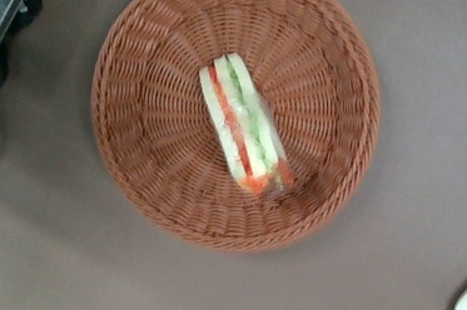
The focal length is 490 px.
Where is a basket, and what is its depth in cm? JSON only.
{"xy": [158, 116], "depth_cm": 54.6}
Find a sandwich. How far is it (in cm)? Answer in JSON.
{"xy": [246, 124], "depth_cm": 45.5}
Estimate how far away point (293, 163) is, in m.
0.543
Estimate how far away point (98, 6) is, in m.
0.531
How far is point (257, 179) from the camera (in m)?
0.436
